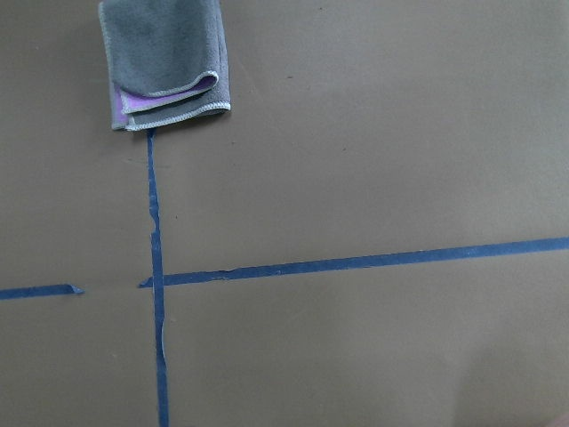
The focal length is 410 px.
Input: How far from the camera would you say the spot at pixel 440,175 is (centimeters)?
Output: 36.1
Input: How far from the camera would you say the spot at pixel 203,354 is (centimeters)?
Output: 36.9
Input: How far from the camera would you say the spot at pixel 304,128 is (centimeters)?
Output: 38.1
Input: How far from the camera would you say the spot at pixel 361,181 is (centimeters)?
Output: 36.9
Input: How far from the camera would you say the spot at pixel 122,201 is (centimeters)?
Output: 39.5
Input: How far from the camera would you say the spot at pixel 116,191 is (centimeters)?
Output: 39.7
